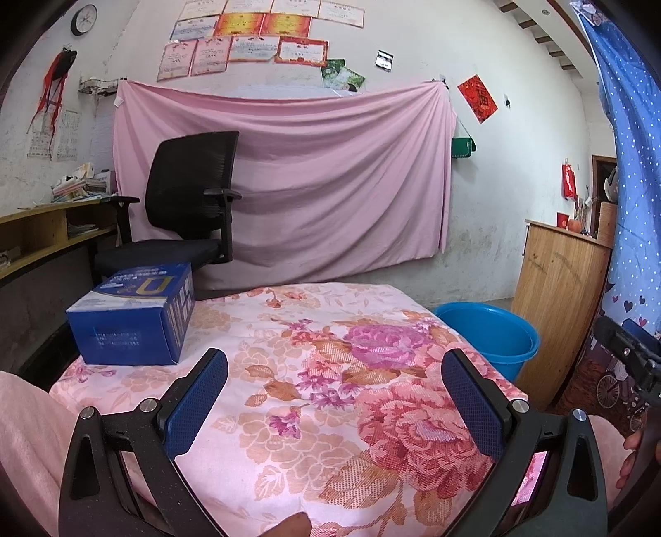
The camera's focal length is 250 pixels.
What's the depth to the floral-covered desk at (331, 393), in centimetres? A rough figure will do. Answer: 22
